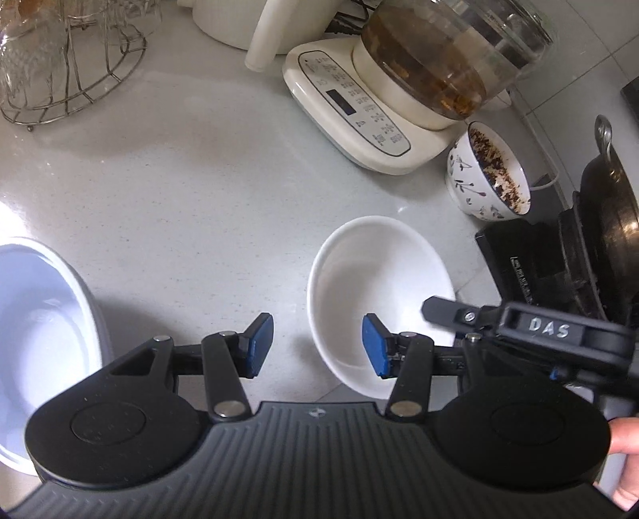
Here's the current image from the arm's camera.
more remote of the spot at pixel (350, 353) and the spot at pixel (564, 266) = the spot at pixel (564, 266)
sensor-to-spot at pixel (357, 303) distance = 22.8 cm
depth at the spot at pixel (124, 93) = 19.4 cm
